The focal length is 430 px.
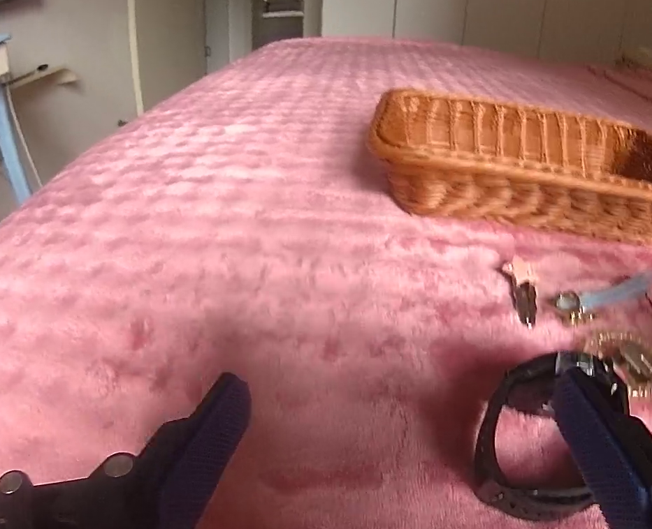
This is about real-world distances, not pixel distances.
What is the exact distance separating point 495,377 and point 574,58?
91.22 inches

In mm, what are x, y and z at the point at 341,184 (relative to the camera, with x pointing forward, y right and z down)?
(352, 12, -66)

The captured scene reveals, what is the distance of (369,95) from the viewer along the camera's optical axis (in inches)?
24.06

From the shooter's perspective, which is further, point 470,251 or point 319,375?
point 470,251

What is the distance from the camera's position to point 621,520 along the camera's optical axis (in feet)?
0.186

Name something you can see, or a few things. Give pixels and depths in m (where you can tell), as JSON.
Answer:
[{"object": "black watch", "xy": [516, 449], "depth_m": 0.151}, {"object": "wicker basket", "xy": [544, 163]}]

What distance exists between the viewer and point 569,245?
0.277 meters

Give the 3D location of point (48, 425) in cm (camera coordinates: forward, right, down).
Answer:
(16.2, -13.5, 7.4)

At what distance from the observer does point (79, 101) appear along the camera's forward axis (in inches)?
64.76

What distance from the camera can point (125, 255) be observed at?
0.274m

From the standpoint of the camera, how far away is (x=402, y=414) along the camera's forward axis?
0.172 metres

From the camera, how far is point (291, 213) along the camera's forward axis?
31.3 cm

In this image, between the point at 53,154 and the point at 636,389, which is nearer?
the point at 636,389

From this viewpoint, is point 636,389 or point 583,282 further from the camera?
point 583,282

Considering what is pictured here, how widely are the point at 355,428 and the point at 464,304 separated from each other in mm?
100

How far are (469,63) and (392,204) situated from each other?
849 mm

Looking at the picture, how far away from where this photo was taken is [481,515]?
12.9 cm

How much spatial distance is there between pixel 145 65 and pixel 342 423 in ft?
7.856
